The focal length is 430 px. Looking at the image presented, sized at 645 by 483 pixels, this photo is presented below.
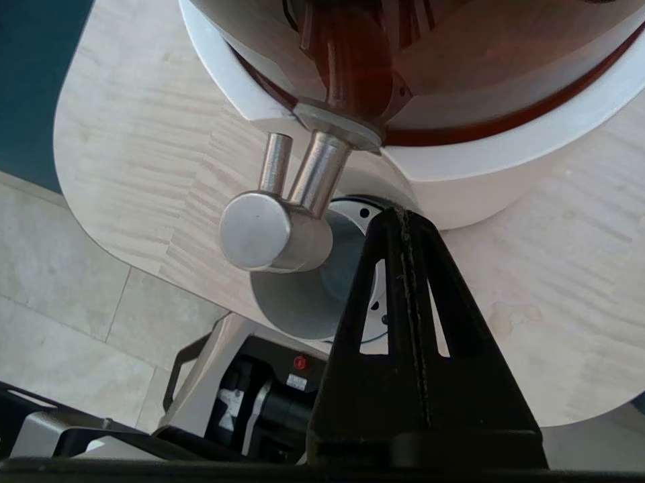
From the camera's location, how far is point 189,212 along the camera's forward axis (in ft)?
1.470

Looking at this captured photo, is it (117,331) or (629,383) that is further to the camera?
(117,331)

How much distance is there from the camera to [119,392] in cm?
137.5

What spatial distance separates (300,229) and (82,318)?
150.5 centimetres

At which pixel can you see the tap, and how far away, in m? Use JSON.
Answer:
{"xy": [273, 225], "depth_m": 0.139}

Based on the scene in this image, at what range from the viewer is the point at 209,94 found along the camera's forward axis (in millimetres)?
451

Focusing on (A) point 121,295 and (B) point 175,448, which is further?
(A) point 121,295

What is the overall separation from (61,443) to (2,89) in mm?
770

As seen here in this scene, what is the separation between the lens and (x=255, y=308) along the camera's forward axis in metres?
0.422

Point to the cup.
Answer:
(298,298)

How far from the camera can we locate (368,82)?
0.122m

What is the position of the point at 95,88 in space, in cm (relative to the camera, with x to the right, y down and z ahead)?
(-24.4, -16.6, 48.8)

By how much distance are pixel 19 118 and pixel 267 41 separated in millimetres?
1013

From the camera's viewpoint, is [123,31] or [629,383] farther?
[123,31]

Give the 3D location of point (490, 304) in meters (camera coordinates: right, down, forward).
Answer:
(0.145, 0.055, 0.363)

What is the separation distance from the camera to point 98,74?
1.602 feet

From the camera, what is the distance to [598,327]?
1.113ft

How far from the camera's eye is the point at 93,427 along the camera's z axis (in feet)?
1.760

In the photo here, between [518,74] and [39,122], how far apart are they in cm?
101.3
